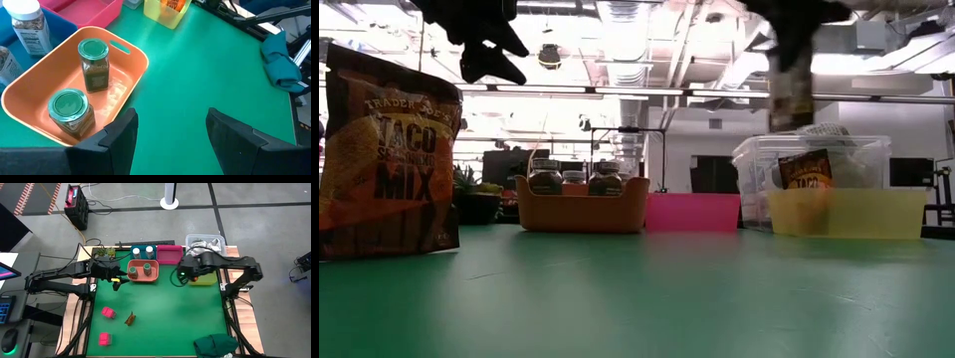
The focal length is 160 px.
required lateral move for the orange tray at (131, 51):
left
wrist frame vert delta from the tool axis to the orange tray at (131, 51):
up: 0.019 meters
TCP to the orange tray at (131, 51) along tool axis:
0.230 meters
